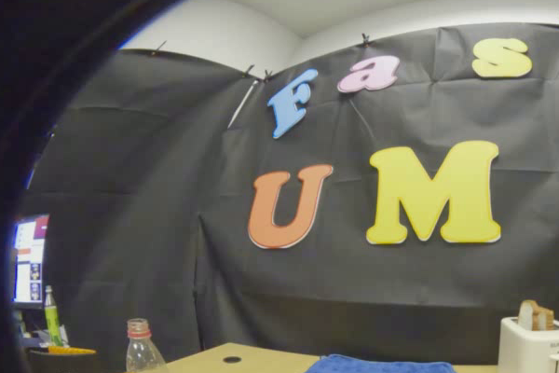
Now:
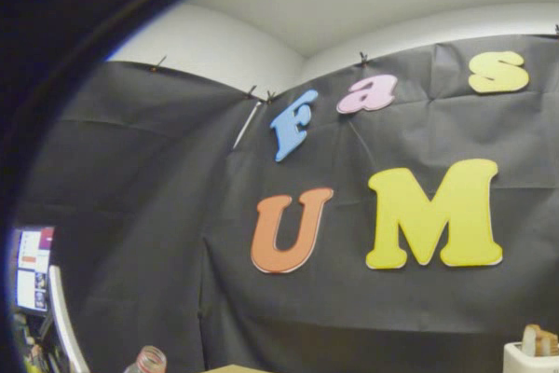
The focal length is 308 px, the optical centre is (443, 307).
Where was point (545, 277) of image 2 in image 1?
[541, 256]
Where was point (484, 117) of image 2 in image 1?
[486, 101]
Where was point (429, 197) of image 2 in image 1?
[430, 175]
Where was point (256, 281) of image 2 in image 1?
[253, 256]
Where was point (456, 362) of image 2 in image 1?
[452, 336]
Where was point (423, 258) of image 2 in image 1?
[423, 234]
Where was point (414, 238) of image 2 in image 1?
[414, 214]
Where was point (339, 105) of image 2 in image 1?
[340, 84]
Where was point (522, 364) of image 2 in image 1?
[520, 337]
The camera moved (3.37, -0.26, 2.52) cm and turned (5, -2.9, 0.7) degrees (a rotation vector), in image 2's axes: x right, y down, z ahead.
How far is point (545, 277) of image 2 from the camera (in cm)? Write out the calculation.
Same point in image 1: (541, 256)
Lens distortion: too large to triangulate
Depth by eye ≈ 62.3 cm
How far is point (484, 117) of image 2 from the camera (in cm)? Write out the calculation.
Same point in image 1: (486, 101)
Lens distortion: too large to triangulate
Depth by eye ≈ 65.7 cm
